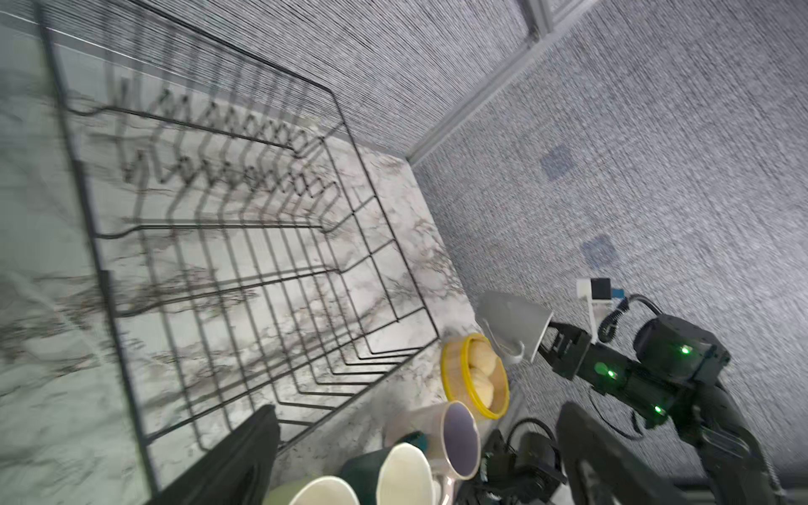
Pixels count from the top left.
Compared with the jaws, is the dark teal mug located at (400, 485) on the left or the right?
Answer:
Looks like left.
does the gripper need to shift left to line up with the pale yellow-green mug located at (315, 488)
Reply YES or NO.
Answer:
YES
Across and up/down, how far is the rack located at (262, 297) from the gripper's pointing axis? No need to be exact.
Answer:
Go 20cm left and 12cm down.
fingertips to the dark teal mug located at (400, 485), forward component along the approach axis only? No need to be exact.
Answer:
That'd be 12cm.
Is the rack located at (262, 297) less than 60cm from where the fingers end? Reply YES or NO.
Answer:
YES
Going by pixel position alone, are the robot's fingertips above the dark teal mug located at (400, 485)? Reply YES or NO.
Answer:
YES.
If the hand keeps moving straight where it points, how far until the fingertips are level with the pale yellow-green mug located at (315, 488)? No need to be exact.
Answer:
Looks like 8cm.
